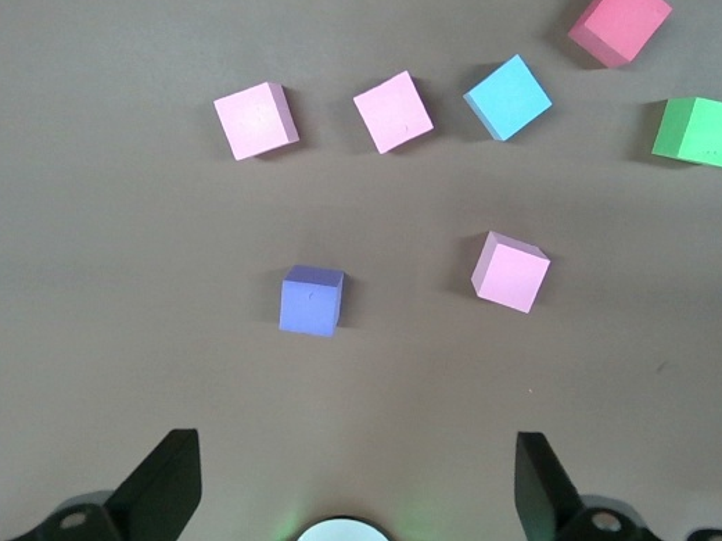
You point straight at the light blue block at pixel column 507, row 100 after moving 125 mm to the right and 186 mm up.
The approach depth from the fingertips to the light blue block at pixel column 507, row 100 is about 382 mm.
